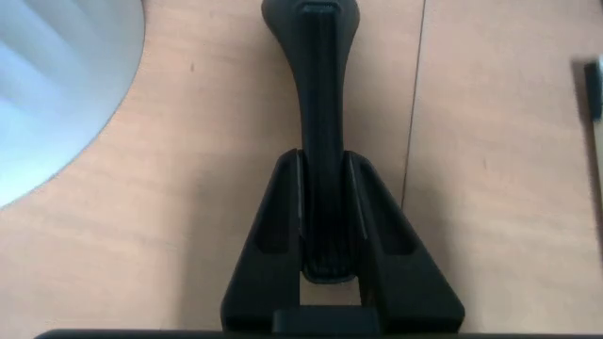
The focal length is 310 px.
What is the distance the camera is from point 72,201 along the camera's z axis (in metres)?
0.145

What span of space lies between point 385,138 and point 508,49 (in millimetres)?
102

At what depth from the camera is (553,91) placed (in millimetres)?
173

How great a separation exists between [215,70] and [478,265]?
16.3cm

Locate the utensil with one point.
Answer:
(318,104)

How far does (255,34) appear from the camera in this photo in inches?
6.88

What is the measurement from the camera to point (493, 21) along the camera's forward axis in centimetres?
19.4

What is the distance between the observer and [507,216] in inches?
5.80

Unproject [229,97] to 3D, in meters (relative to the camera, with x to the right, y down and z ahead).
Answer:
(-0.038, -0.038, 0.165)

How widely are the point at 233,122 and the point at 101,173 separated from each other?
6.8cm

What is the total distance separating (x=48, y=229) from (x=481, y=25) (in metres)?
0.263

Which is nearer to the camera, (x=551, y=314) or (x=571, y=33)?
(x=551, y=314)

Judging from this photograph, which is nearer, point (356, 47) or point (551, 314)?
point (551, 314)

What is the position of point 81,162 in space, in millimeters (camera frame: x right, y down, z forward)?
(-107, -3, 151)

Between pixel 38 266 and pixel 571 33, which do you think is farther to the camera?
pixel 571 33

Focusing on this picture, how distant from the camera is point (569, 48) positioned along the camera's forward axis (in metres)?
0.184

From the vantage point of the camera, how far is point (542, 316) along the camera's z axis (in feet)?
0.432

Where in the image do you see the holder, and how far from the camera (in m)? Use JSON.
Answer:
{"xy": [52, 85], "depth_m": 0.122}

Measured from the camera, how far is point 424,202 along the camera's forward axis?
0.148 metres
